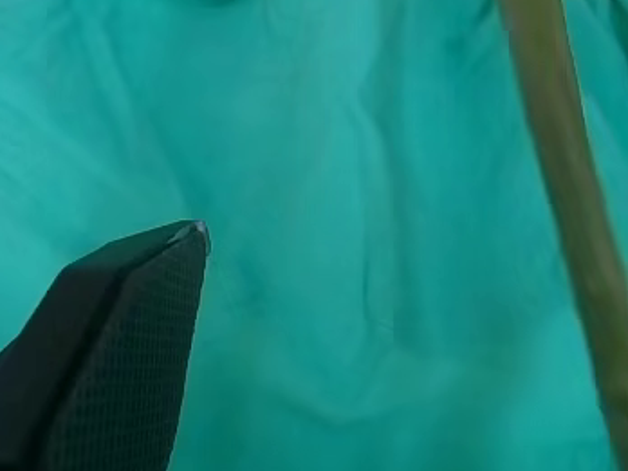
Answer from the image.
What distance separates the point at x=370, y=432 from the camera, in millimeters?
163 millimeters
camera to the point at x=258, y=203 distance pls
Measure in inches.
7.4 inches
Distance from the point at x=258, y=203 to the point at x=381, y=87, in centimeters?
4.8 centimeters
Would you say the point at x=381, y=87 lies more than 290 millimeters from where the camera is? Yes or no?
no
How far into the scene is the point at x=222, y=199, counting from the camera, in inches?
7.4 inches
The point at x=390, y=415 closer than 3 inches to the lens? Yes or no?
no
